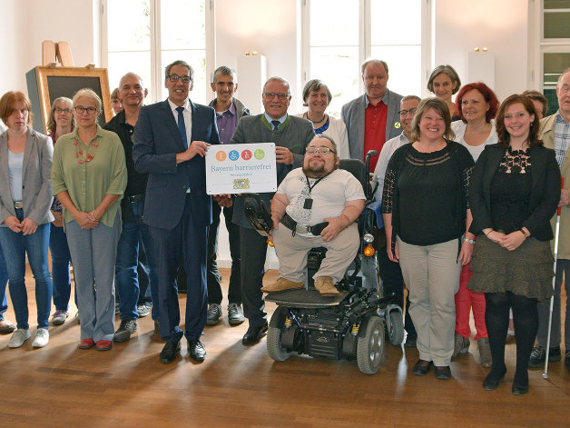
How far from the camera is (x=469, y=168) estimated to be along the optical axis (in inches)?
141

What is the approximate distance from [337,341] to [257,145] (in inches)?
50.6

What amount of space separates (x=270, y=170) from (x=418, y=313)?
125cm

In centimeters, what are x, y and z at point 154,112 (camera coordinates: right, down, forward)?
(-80, -62, 406)

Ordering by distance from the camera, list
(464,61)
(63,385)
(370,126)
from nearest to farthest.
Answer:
(63,385) → (370,126) → (464,61)

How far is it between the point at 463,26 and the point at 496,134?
406 cm

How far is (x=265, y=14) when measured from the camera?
7.84 meters

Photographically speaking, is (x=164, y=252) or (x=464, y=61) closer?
(x=164, y=252)

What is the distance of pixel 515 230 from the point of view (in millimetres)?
3324

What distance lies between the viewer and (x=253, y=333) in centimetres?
445

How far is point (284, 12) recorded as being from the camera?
7.80 meters

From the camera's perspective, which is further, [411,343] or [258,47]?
[258,47]

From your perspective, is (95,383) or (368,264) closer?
(95,383)

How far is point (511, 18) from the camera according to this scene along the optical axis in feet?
23.8

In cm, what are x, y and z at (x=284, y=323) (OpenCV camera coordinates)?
(0, 66, 395)

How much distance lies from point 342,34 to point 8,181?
475 centimetres

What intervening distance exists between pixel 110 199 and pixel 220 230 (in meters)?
3.03

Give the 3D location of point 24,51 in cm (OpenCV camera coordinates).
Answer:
(-315, -197, 812)

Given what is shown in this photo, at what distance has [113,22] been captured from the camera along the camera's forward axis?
8533 mm

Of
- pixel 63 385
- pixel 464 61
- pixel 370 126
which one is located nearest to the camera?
pixel 63 385

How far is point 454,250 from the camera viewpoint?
3.56 metres

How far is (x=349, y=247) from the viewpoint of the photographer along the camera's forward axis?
149 inches

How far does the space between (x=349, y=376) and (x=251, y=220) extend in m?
1.07
